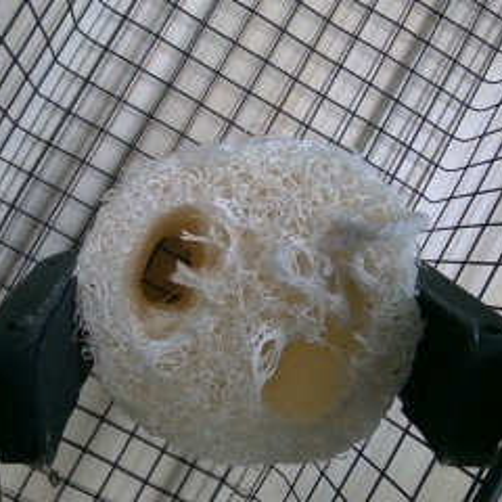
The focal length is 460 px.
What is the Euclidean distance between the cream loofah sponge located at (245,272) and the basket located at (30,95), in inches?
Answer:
Around 4.7 inches.
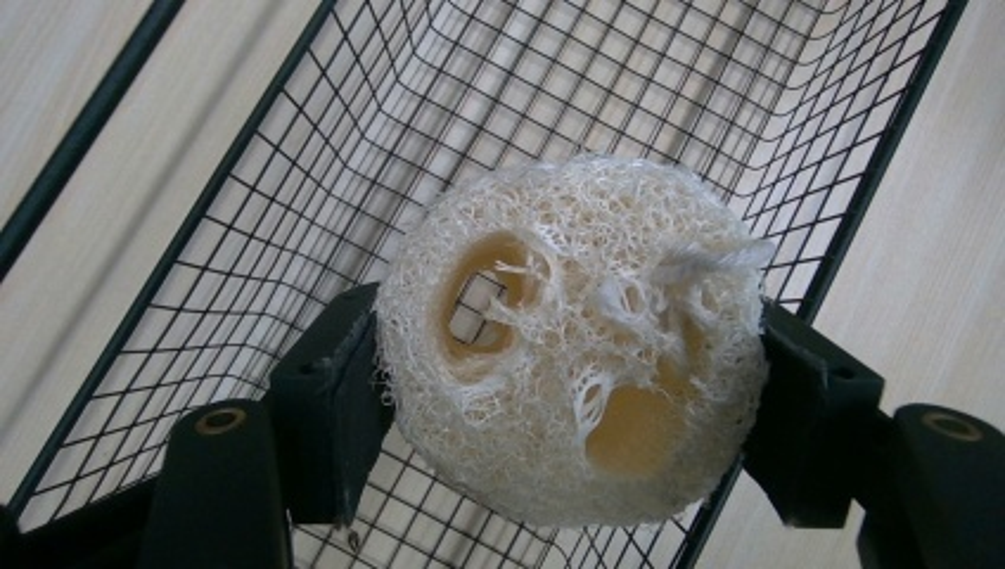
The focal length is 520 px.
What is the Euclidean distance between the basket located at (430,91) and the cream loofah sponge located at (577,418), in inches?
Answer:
Around 6.7 inches.
